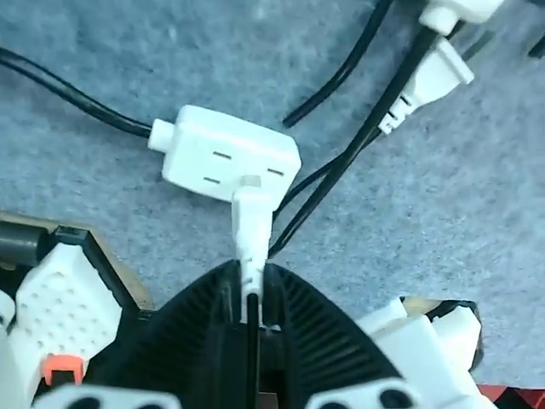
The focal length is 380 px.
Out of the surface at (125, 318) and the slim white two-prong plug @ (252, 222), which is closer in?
the slim white two-prong plug @ (252, 222)
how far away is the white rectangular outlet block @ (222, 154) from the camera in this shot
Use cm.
14.1 cm
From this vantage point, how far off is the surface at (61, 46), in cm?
13.1 cm
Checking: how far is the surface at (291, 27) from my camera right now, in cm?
13.7 cm
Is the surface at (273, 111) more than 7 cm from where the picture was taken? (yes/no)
yes
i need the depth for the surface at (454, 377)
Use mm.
184 mm
